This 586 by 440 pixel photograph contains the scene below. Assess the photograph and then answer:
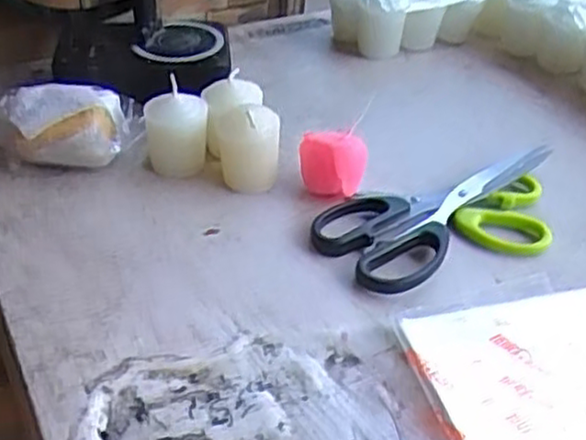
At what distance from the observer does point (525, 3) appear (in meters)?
0.612

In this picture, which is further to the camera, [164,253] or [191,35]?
[191,35]

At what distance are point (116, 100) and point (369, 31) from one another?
21.6cm

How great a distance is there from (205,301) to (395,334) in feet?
0.314

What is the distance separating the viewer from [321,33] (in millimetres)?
636

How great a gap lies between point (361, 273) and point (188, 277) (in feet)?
0.297

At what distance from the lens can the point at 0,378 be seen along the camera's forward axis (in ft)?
2.486

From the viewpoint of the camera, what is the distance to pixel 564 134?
19.81 inches

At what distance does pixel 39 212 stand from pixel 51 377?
0.428ft

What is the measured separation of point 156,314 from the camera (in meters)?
0.364

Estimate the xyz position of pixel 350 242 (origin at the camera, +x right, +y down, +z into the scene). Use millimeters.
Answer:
(31, 12, 403)

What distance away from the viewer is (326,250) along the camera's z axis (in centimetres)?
40.2

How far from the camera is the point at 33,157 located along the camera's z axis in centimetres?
45.2

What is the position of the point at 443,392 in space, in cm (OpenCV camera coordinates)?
(6.5, 7.5, 32.3)

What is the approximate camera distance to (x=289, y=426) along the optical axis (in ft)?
1.049

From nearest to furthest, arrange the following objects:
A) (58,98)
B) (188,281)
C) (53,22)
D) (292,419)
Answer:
(292,419)
(188,281)
(58,98)
(53,22)

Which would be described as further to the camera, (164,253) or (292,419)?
(164,253)

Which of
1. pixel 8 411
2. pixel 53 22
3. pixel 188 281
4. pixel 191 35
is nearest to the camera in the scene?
pixel 188 281

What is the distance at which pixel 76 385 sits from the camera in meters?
0.330

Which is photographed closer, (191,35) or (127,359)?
(127,359)

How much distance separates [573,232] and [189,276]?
0.715ft

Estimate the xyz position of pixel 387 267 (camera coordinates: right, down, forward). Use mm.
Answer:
(50, 26, 397)

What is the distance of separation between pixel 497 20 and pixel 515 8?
16mm
